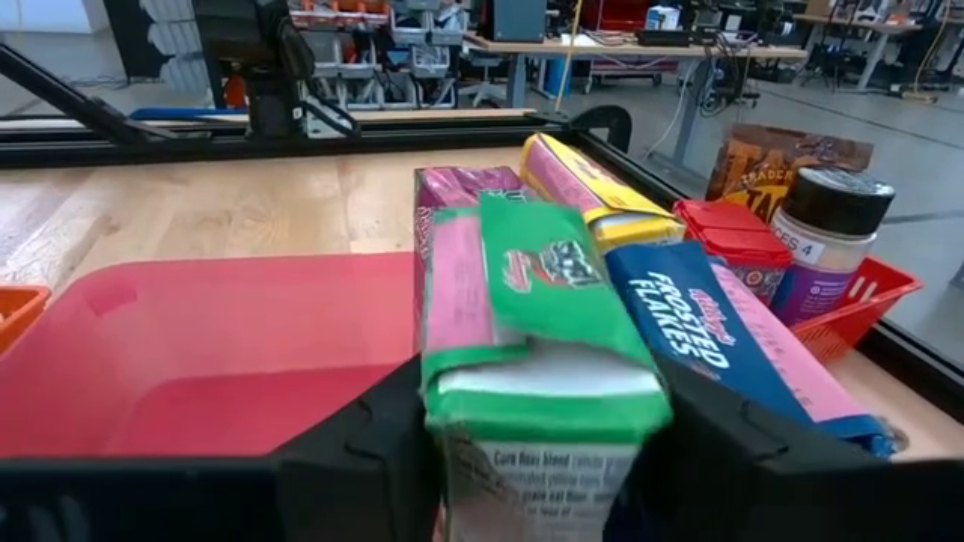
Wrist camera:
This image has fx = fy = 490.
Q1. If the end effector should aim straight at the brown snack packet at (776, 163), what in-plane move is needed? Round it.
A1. Right: 16 centimetres, up: 2 centimetres.

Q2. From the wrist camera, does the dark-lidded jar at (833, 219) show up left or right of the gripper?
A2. Right.

